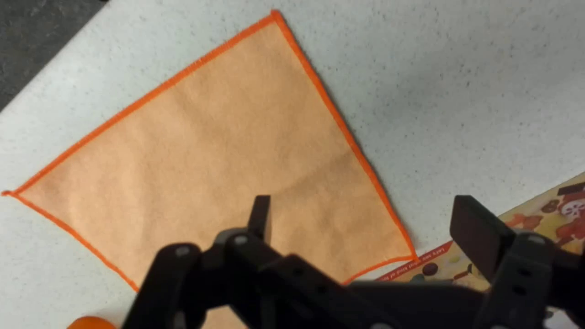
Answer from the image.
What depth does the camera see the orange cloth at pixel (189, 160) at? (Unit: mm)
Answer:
295
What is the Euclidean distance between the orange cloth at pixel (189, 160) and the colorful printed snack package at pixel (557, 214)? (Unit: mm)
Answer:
344
